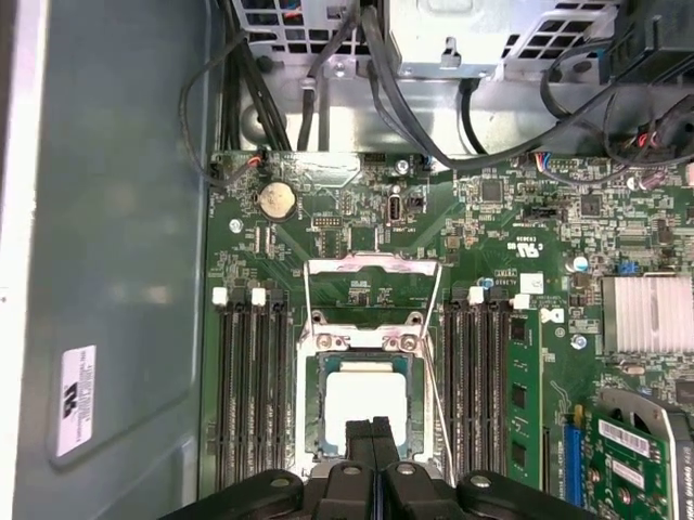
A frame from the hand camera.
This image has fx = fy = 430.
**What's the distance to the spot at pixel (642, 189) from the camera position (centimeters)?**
The spot at pixel (642, 189) sits about 24.9 centimeters away.

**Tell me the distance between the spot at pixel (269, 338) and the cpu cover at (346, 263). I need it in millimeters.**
That's roughly 59 millimeters.

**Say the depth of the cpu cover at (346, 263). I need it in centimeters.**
Somewhere near 24.1 centimeters.

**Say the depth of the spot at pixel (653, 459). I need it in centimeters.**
Estimated at 17.5 centimeters.

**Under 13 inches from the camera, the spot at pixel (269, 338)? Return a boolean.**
True

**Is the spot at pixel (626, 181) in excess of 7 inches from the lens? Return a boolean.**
True

